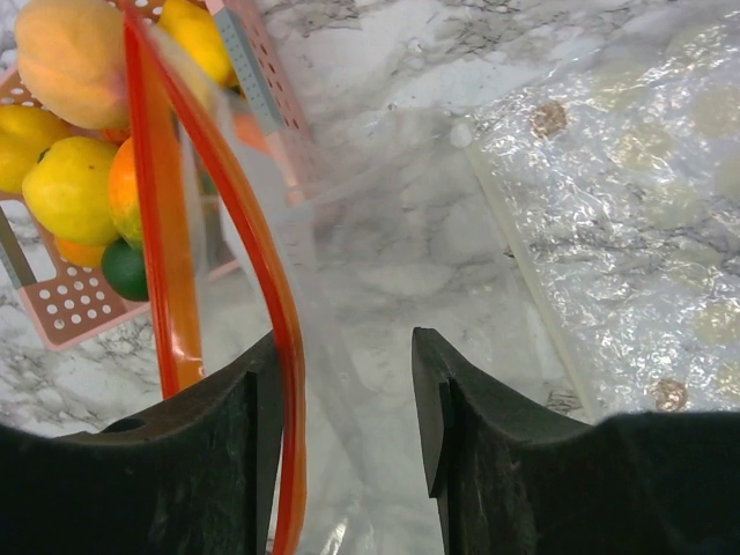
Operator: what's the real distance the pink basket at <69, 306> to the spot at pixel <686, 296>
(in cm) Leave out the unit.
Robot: 49.9
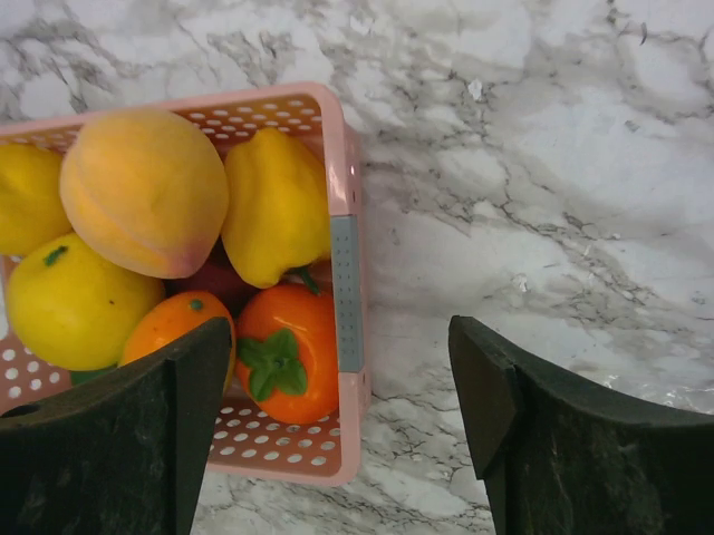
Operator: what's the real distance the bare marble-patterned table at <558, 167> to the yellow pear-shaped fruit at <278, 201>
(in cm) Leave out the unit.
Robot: 16.5
